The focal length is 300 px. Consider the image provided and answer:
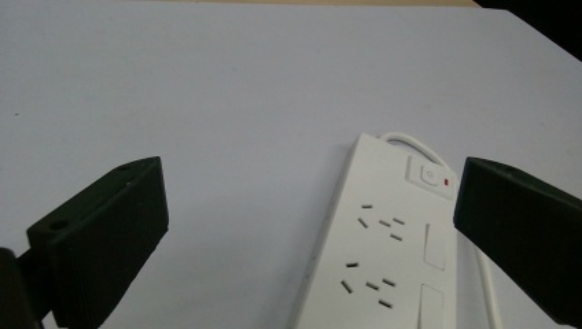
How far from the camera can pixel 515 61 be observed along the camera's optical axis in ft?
1.493

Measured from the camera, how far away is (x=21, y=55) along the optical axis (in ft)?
0.833

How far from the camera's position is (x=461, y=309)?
7.85 inches

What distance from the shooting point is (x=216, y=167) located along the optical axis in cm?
22.8

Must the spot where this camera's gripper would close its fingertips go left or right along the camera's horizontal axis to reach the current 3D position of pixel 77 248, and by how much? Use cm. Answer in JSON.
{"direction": "left", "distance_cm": 5.1}

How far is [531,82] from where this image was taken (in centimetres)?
42.2

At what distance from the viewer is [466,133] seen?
318mm

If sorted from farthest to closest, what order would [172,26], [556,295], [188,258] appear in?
1. [172,26]
2. [188,258]
3. [556,295]

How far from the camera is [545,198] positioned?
0.068 m

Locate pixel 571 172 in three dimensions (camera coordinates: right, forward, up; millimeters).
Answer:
(299, 315, -8)

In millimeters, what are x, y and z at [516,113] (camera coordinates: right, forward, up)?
(277, 363, 64)

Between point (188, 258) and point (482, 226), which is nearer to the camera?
point (482, 226)

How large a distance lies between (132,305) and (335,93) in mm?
253

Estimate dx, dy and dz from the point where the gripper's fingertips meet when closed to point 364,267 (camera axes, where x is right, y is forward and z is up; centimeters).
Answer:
(3.4, 6.5, -6.0)

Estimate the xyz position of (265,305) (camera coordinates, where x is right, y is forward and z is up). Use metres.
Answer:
(-0.015, 0.177, -0.084)

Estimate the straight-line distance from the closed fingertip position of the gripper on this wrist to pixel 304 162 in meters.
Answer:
0.138

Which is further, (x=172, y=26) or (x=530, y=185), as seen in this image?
(x=172, y=26)

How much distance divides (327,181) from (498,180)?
6.54 inches

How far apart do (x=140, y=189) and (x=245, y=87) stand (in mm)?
229

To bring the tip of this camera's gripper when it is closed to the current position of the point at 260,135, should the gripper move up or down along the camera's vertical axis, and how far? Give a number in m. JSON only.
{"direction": "up", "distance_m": 0.028}

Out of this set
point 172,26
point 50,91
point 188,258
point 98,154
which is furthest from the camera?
point 172,26

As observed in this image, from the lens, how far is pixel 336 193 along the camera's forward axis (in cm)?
21.6

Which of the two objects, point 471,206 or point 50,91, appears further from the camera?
point 50,91

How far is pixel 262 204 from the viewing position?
0.217 metres

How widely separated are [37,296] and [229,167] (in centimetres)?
17.9

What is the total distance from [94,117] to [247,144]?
121 mm

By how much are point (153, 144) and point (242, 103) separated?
0.088 meters
